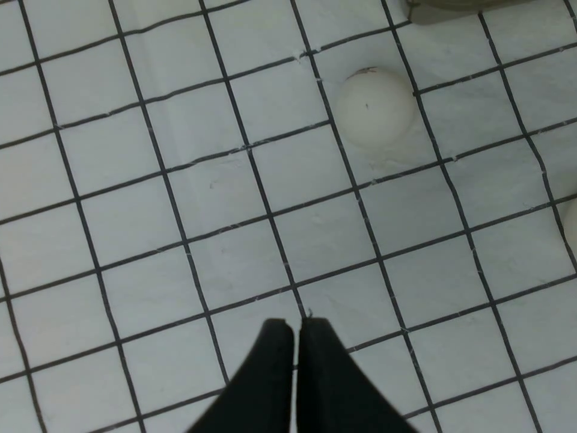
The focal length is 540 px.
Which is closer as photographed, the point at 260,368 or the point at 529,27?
the point at 260,368

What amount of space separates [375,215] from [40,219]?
0.578ft

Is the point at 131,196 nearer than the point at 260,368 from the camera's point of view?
No

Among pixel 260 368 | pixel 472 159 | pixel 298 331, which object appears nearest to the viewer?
pixel 260 368

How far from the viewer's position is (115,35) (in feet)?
0.978

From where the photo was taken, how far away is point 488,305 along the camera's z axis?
0.281 metres

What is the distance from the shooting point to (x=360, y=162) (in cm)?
29.0

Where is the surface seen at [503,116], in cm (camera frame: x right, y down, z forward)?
(11.5, -5.4, 29.3)

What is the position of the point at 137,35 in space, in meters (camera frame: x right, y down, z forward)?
(-0.082, -0.099, 0.298)

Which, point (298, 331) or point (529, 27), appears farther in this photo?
point (529, 27)

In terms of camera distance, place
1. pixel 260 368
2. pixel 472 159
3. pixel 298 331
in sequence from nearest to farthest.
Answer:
1. pixel 260 368
2. pixel 298 331
3. pixel 472 159

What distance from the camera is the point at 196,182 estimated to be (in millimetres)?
288

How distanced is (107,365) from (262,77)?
0.172 m

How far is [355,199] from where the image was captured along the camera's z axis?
287 mm

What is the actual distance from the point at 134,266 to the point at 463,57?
0.685 feet

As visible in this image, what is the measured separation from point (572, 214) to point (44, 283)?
0.268 m

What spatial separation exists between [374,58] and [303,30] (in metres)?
0.042

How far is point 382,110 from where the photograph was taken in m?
0.256

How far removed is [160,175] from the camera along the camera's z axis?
288 mm

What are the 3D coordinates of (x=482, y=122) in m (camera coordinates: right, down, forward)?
(0.104, -0.050, 0.293)

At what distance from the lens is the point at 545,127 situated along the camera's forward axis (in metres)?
0.293

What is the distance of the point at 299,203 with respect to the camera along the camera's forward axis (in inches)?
11.29

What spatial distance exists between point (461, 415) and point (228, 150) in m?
0.182
